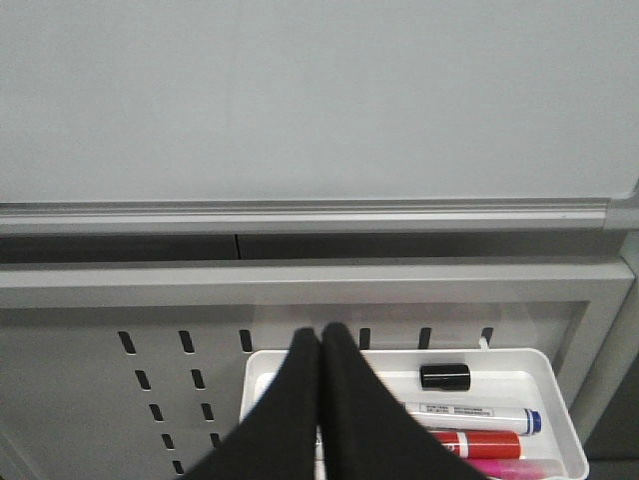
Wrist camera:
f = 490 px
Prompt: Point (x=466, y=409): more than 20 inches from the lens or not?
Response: No

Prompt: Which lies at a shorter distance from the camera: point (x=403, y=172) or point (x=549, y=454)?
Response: Between point (x=549, y=454) and point (x=403, y=172), the nearer to the camera turns out to be point (x=403, y=172).

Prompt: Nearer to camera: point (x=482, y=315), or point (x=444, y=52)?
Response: The nearer to the camera, of point (x=482, y=315) and point (x=444, y=52), is point (x=444, y=52).

